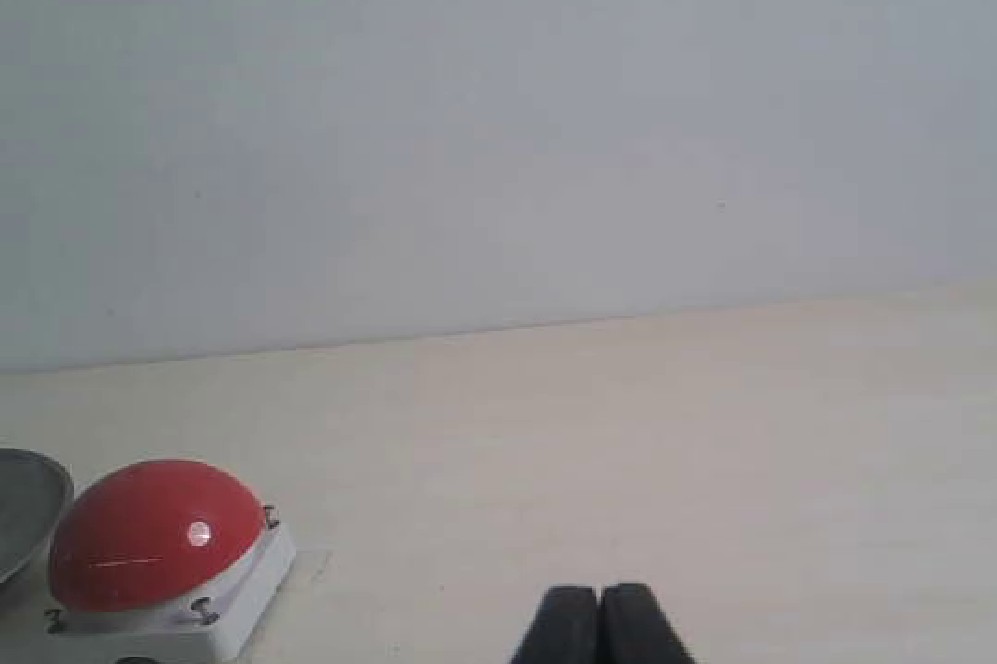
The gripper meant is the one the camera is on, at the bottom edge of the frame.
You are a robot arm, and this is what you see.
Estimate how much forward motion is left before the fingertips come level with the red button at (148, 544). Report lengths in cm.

Still 24.2 centimetres.

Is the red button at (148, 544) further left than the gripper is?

yes

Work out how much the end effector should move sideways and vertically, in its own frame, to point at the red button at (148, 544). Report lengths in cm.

The gripper should go 18.4 centimetres to the left and 11.9 centimetres down.

